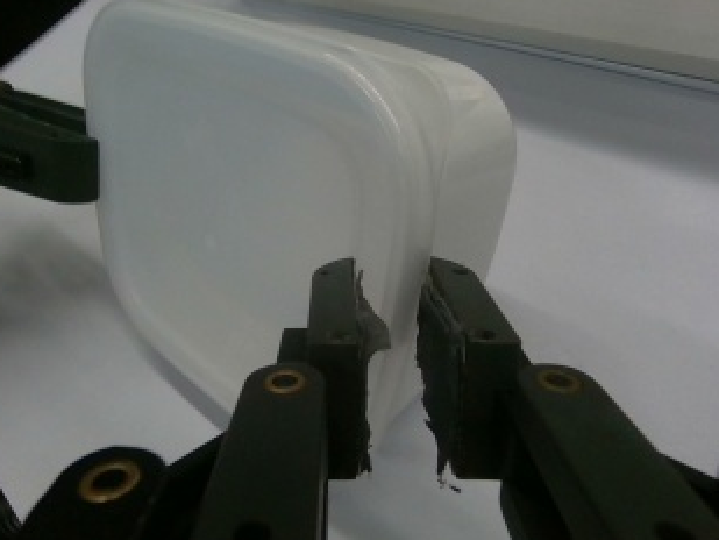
Is the spot at pixel (5, 469) located more distant from the camera compared to the spot at pixel (536, 473)? True or false? True
Compute the depth of the spot at pixel (552, 187) in camera coordinates. (Unit: centimetres) 21.3
Compute the depth of the spot at pixel (513, 112) in camera coordinates. (Unit: centimetres) 23.9
Which one is closer up, the spot at pixel (59, 448) or the spot at pixel (336, 175)? spot at pixel (336, 175)
Can you measure the spot at pixel (540, 473) to the spot at pixel (536, 473)? (Unit: centimetres) 0.7
I want to know how far the spot at pixel (513, 112) is from the spot at pixel (5, 469). (Unit: centimetres) 27.7
